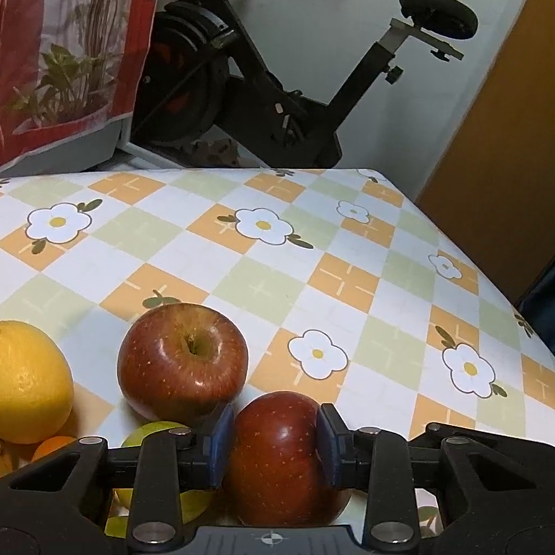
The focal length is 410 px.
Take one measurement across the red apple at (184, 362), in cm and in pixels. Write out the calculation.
Actual size ~ 6.1 cm
Opposite edges: (120, 350), (245, 375)
Size in pixels = sqrt((245 - 120)**2 + (375 - 350)**2) = 127 px
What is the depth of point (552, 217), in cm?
64.0
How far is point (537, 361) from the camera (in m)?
0.349
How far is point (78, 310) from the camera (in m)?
0.237
